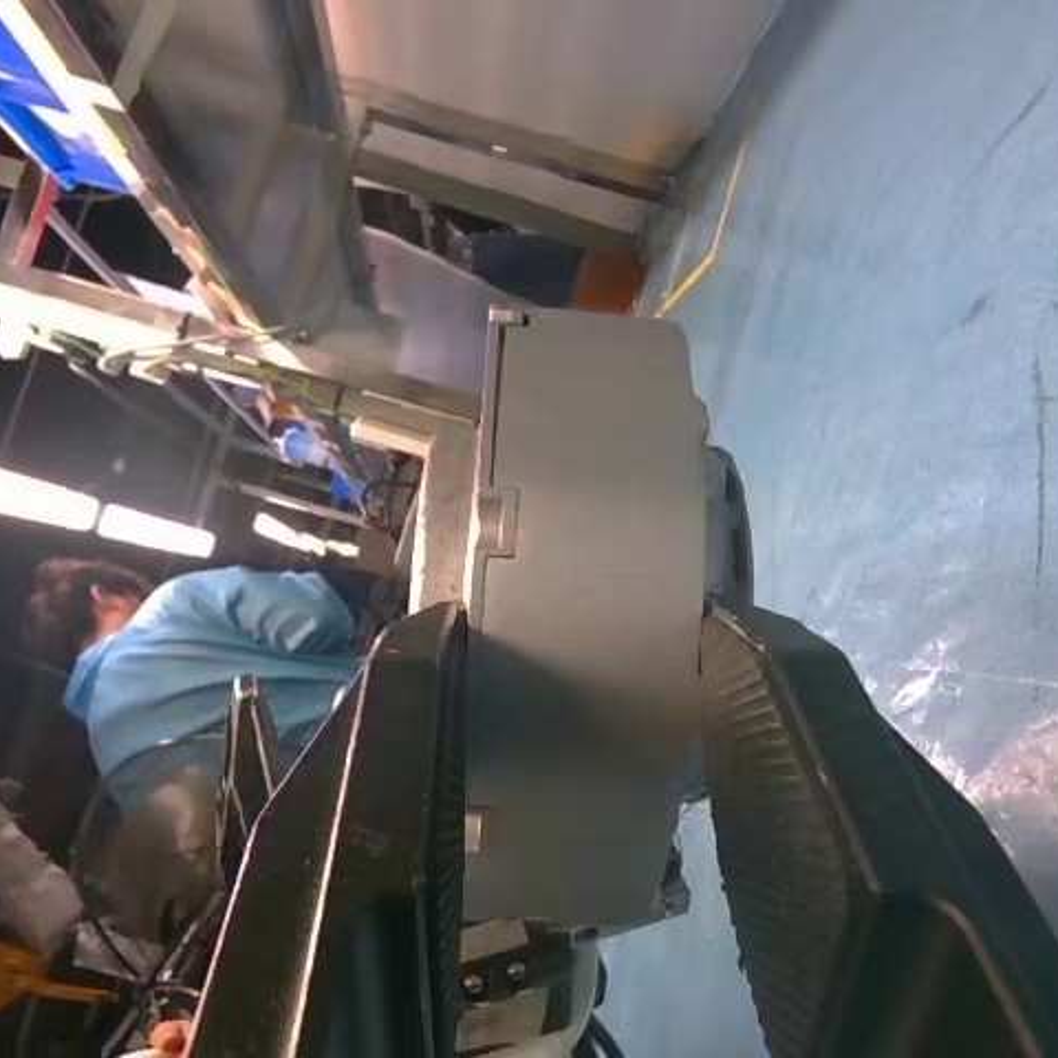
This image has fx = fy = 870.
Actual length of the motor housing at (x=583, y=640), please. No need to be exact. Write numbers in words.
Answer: eight centimetres
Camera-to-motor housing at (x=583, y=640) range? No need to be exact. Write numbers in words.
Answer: nine centimetres
